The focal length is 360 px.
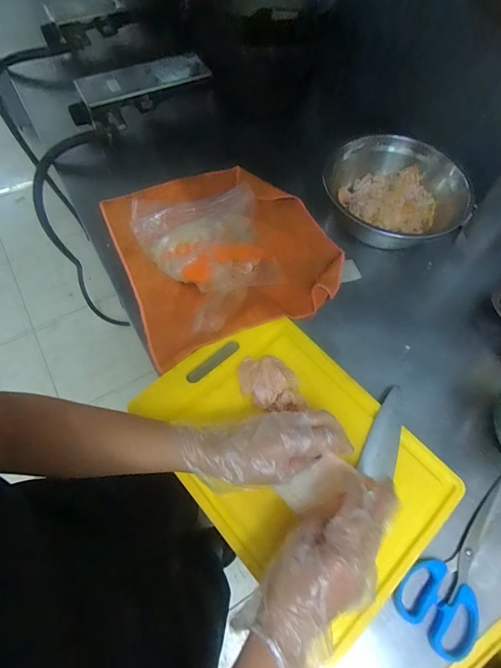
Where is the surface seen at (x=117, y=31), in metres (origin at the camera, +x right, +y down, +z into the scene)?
(-0.305, -0.691, 0.814)

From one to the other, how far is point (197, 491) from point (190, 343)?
18.7cm

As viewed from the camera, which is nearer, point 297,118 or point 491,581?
point 491,581

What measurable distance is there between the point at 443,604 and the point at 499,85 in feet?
2.416

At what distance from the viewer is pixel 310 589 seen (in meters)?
0.284

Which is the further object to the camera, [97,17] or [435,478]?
[97,17]

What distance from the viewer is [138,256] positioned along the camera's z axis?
56.1 cm

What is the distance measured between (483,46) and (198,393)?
27.92 inches

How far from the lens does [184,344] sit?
0.486m

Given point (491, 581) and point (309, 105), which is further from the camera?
point (309, 105)

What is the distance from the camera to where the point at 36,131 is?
1006mm

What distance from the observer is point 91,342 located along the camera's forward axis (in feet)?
4.344

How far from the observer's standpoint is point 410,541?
38.9 cm

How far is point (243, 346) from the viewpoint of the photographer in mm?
490

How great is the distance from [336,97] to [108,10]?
1.800 feet

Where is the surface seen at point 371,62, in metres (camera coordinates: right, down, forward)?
(0.244, -0.544, 0.715)

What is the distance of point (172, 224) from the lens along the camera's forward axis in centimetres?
56.3

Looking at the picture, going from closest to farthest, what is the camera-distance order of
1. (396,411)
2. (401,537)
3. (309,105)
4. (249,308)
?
(401,537) < (396,411) < (249,308) < (309,105)

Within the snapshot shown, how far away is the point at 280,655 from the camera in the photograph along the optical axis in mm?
267

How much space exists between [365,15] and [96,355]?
1.209 metres

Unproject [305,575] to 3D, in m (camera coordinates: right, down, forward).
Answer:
(0.045, 0.197, 0.291)

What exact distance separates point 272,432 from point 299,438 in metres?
0.028

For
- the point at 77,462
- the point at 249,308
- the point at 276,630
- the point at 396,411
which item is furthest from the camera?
the point at 249,308
